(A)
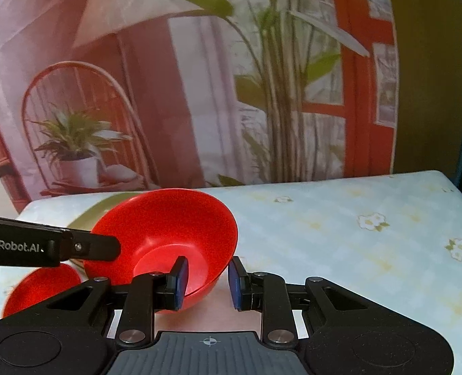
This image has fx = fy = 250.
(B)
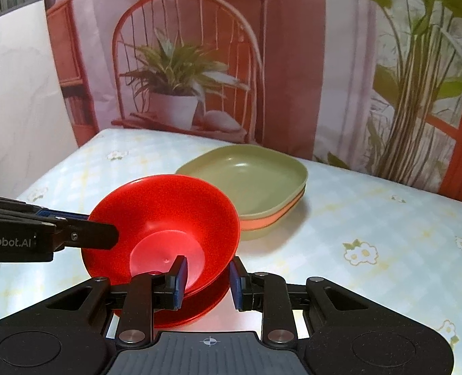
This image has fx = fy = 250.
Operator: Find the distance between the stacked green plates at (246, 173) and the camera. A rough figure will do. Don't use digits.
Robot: three hundred fifty-seven millimetres
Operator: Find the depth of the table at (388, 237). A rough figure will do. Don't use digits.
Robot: two hundred seventy-seven millimetres
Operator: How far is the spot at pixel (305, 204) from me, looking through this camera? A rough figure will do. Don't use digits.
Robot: three hundred thirty-three millimetres
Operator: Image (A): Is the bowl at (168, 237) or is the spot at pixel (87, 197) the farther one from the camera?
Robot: the spot at pixel (87, 197)
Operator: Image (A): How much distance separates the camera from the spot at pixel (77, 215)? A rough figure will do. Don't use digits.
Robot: four hundred thirty-three millimetres
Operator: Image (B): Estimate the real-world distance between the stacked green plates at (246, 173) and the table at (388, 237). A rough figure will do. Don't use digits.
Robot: two hundred fifteen millimetres
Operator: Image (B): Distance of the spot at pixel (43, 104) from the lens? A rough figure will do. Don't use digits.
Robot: seven hundred ninety-three millimetres
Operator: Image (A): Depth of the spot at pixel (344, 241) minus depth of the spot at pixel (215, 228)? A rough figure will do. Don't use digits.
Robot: one hundred one millimetres
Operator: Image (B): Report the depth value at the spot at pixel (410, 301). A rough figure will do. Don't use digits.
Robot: two hundred two millimetres
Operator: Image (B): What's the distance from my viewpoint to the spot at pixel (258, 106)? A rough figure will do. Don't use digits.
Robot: five hundred millimetres
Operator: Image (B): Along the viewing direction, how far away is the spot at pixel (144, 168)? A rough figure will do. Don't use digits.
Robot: four hundred nine millimetres
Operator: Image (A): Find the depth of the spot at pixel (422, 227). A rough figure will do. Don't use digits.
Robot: two hundred seventy-three millimetres
